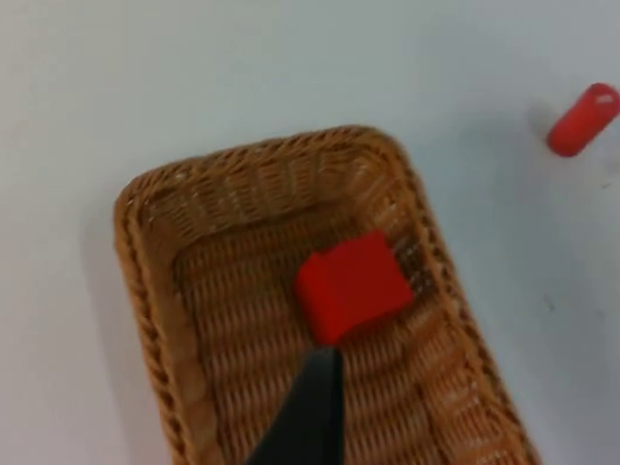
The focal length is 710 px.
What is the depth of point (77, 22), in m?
0.552
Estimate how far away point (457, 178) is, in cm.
54.1
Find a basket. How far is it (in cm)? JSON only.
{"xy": [252, 155], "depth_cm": 44.9}
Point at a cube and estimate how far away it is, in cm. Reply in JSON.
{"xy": [352, 283], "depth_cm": 41.7}
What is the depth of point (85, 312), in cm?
45.4
